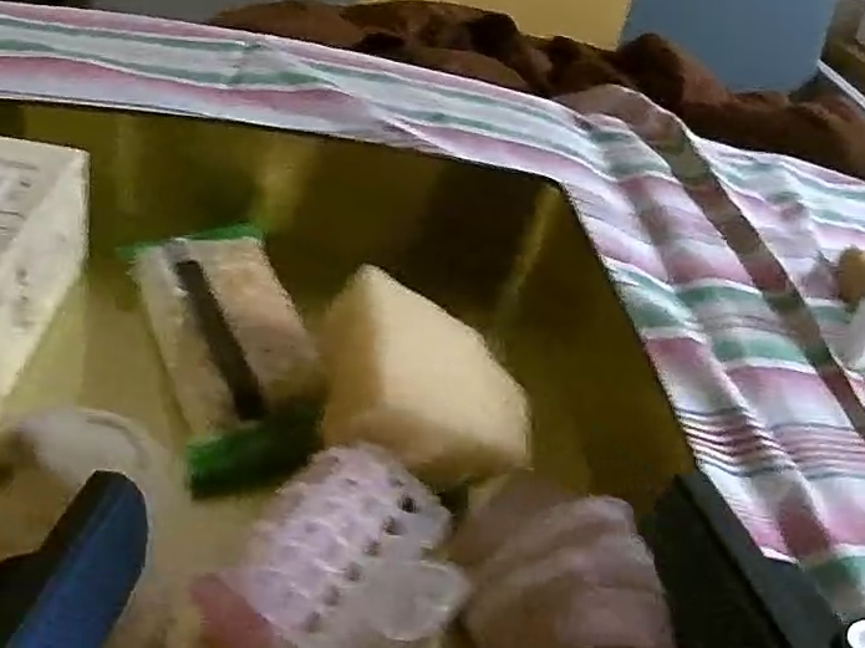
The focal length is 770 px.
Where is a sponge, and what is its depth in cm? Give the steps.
Location: (422, 377)
Opposite edges: (317, 336), (524, 465)
Span in pixels = sqrt((524 - 317)^2 + (465 - 336)^2) = 244 px
Actual span: about 7.5 cm
Depth = focal length * actual span / span in pixels = 770 * 7.5 / 244 = 23.7 cm
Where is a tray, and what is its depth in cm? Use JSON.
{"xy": [441, 197], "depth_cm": 32.9}
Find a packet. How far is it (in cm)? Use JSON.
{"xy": [235, 327], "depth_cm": 25.6}
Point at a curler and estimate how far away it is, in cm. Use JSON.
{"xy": [341, 551], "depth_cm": 18.0}
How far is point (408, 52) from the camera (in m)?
0.719
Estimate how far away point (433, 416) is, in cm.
21.0
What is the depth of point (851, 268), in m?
0.432
